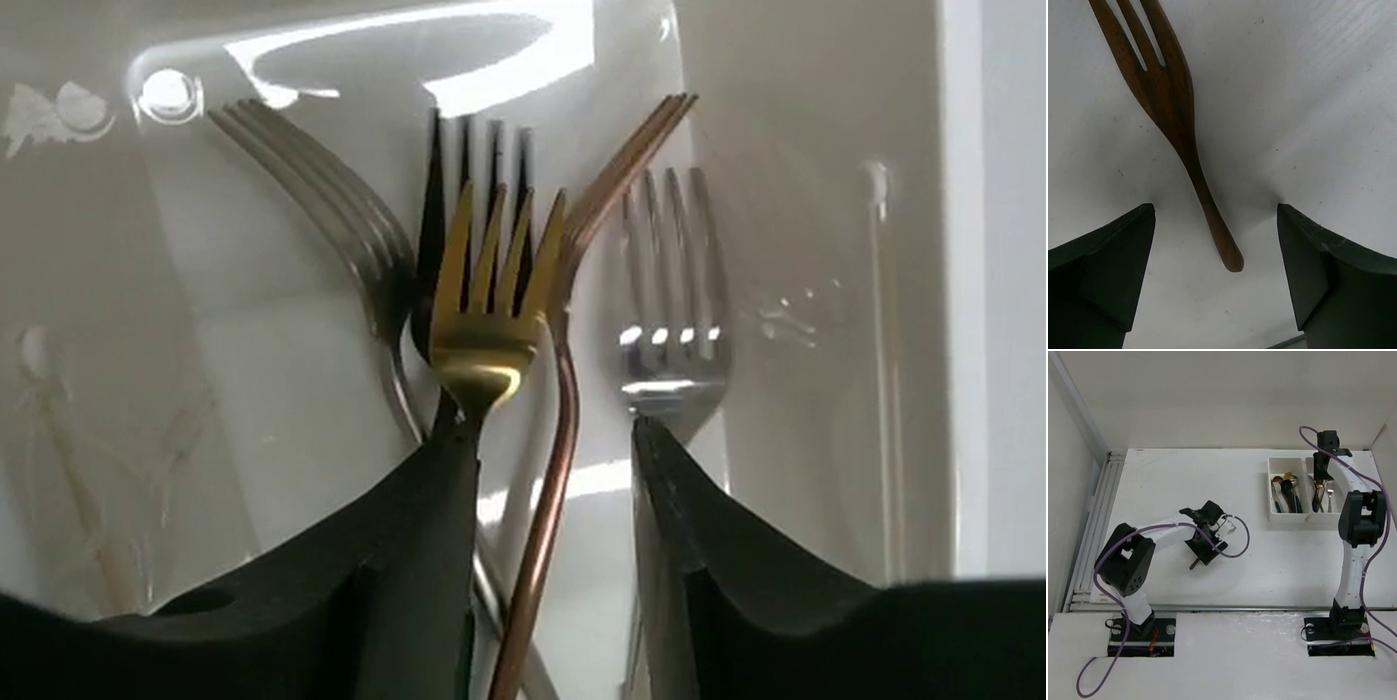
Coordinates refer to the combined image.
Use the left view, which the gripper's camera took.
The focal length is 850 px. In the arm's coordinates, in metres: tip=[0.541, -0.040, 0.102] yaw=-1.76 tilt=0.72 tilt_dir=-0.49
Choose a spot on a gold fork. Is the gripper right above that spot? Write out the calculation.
Gold fork: at (478, 323)
Spot straight below the gripper: (526, 399)
Error right in the picture ≈ -0.009 m
Error up in the picture ≈ 0.016 m
Picture right, in the arm's axes = (cos(yaw), sin(yaw)) = (cos(-1.76), sin(-1.76)) = (-0.188, -0.982)
Picture up, in the arm's axes = (-sin(yaw), cos(yaw)) = (0.982, -0.188)
Move = error right · picture right + error up · picture up = -0.009 · (-0.188, -0.982) + 0.016 · (0.982, -0.188) = (0.017, 0.006) m
New position = tip + move = (0.541, -0.040) + (0.017, 0.006) = (0.558, -0.034) m
Distance to move = √(0.017² + 0.006²) = 0.018 m
Lined up (within 0.02 m)? 0.018 < 0.02, so yes
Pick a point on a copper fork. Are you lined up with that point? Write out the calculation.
Copper fork: at (562, 344)
Spot straight below the gripper: (526, 399)
Error right in the picture ≈ 0.014 m
Error up in the picture ≈ 0.005 m
Picture right, in the arm's axes = (cos(yaw), sin(yaw)) = (cos(-1.76), sin(-1.76)) = (-0.188, -0.982)
Picture up, in the arm's axes = (-sin(yaw), cos(yaw)) = (0.982, -0.188)
Move = error right · picture right + error up · picture up = 0.014 · (-0.188, -0.982) + 0.005 · (0.982, -0.188) = (0.002, -0.015) m
New position = tip + move = (0.541, -0.040) + (0.002, -0.015) = (0.543, -0.055) m
Distance to move = √(0.002² + (-0.015)²) = 0.015 m
Lined up (within 0.02 m)? 0.015 < 0.02, so yes
